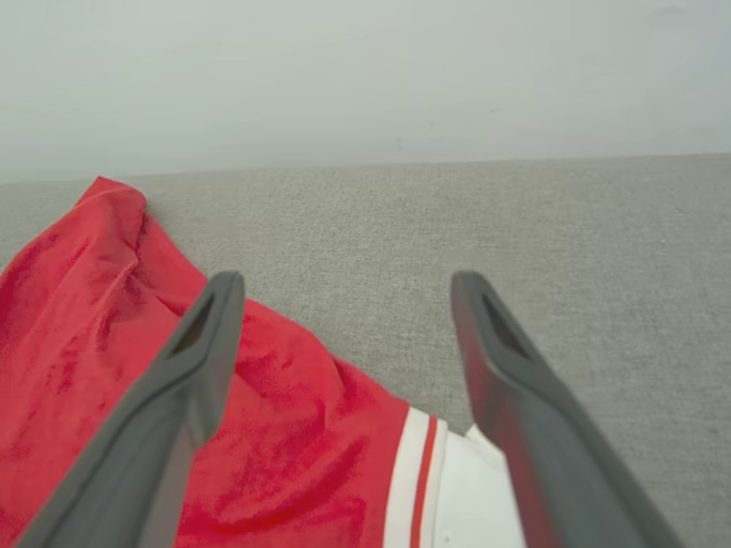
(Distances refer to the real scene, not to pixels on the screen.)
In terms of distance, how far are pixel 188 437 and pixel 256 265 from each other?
0.281 metres

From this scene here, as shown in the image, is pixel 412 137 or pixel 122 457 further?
pixel 412 137

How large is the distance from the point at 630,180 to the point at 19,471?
1.393 feet

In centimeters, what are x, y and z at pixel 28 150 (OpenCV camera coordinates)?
(-48.6, -17.9, 71.9)

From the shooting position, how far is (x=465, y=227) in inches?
14.12

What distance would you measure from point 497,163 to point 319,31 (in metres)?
0.250

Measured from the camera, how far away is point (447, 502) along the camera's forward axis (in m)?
0.196

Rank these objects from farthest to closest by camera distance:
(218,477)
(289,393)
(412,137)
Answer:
(412,137) > (289,393) > (218,477)

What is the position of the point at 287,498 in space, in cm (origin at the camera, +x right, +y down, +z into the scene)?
(-3.0, 8.7, 20.3)

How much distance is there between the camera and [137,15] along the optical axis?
0.568 m

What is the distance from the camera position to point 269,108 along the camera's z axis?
61.4 centimetres

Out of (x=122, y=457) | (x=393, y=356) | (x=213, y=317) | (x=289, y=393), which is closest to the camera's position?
(x=122, y=457)

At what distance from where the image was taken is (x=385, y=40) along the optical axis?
0.544 metres

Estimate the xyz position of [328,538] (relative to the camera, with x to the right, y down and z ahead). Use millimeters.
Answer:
(-14, 97, 193)

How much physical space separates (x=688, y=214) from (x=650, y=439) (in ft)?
0.605

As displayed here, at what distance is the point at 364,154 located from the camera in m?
0.632

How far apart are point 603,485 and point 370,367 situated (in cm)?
20.8

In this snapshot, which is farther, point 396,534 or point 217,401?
point 396,534

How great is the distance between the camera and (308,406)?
9.03 inches

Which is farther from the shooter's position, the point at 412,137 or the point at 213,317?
the point at 412,137

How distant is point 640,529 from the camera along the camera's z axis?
0.206 ft

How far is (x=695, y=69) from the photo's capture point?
514mm

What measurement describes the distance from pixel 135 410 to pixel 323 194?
0.363 metres
